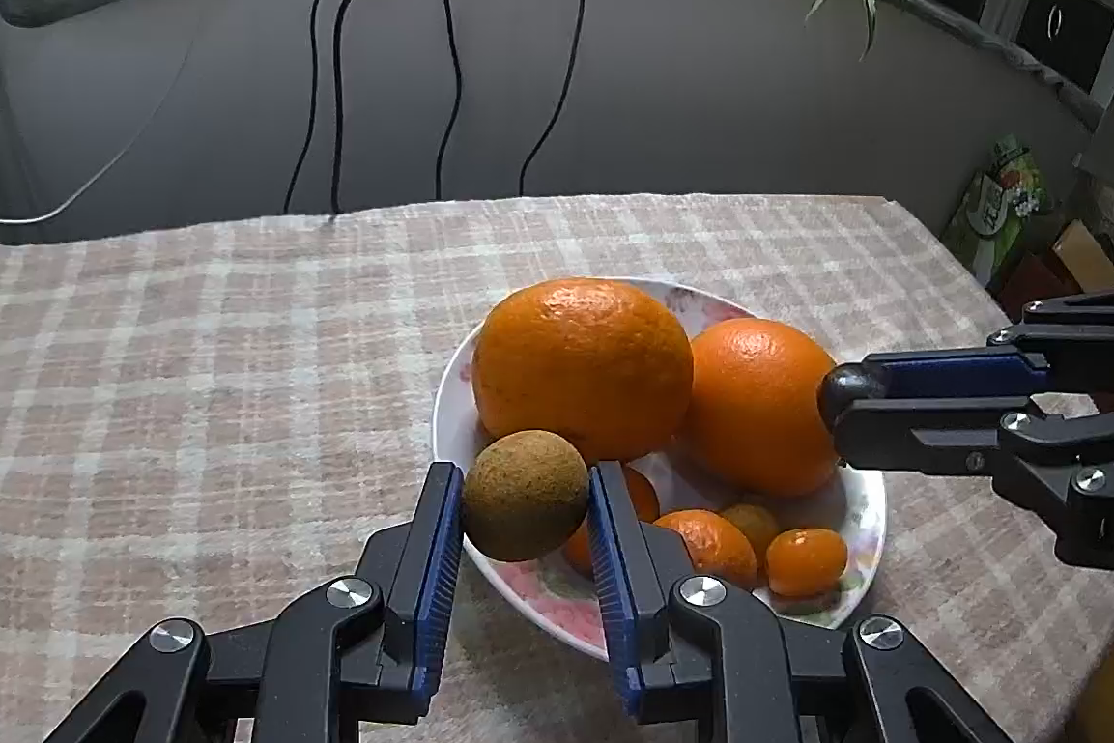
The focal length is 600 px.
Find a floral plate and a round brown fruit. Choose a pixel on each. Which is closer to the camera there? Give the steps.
Floral plate: pixel (862, 527), depth ~ 19.1 cm
Round brown fruit: pixel (526, 495), depth ~ 10.7 cm
Compare the depths: 10.7 < 19.1
Closer: round brown fruit
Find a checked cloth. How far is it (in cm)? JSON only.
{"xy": [152, 382], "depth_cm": 22.7}
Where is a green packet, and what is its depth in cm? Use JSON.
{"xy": [997, 203], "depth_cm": 65.2}
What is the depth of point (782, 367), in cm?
19.6
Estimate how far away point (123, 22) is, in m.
0.321
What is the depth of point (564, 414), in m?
0.177
